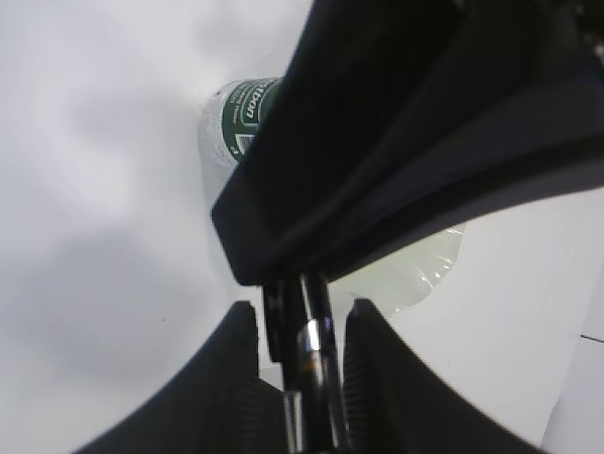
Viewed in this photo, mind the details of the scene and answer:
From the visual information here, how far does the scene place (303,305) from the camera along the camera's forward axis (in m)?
0.108

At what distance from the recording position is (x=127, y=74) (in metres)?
0.301

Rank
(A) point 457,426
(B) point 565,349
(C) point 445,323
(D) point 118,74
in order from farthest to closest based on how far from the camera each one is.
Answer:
(B) point 565,349, (C) point 445,323, (D) point 118,74, (A) point 457,426

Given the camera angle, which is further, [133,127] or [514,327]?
[514,327]

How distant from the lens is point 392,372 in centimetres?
8.5

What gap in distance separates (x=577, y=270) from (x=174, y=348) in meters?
0.811

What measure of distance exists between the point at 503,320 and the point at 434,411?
70.8 cm

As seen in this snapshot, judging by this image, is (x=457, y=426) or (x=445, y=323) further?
(x=445, y=323)

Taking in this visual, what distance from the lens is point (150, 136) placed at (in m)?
0.316

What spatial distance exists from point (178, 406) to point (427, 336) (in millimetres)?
542

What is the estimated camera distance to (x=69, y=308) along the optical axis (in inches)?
11.69

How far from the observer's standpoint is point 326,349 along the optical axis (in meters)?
0.107

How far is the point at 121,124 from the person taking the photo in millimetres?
302

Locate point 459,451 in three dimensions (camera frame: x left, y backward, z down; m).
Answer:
(-0.020, -0.063, 0.028)

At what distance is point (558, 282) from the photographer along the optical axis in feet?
2.793

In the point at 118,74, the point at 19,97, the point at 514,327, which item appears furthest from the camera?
the point at 514,327

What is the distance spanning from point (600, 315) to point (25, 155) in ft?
3.405

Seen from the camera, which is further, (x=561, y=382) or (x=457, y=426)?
(x=561, y=382)

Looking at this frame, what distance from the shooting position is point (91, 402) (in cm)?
31.4

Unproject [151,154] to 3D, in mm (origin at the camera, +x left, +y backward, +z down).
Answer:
(97, -318, -46)

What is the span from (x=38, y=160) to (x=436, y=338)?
475 mm

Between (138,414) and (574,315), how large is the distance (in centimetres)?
101.5

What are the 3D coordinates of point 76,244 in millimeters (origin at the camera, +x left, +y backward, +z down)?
(133, -294, 10)
